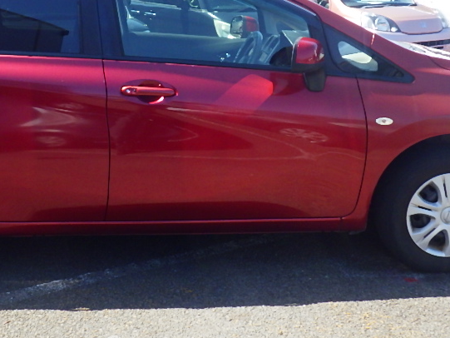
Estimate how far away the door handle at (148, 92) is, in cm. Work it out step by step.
Endpoints: (120, 91), (175, 92)
Real size ≈ 23.3 cm
Size in the image = √((175 - 120)² + (92 - 91)²) = 55 px
Focal length ≈ 690 px
Depth = focal length × real size / size in the image = 690 × 23.3 / 55 = 292.3 cm
